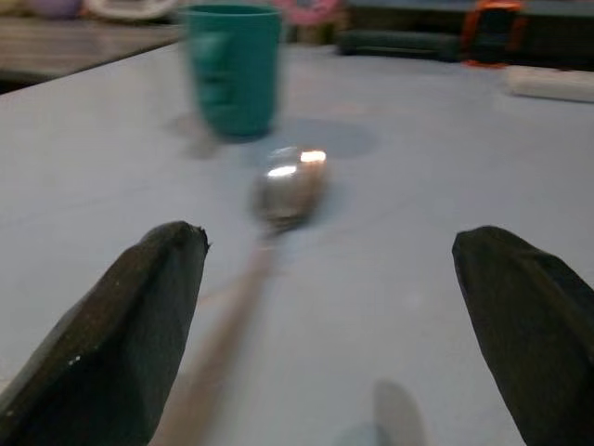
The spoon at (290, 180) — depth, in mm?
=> Roughly 200 millimetres.
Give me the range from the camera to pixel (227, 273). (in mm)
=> Roughly 175 millimetres.
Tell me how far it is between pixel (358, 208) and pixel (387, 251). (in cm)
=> Roughly 4.1 centimetres.
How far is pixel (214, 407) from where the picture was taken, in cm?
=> Roughly 12.1 centimetres.
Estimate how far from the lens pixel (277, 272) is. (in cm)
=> Roughly 17.6 centimetres.
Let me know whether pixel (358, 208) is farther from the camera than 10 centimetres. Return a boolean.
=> True
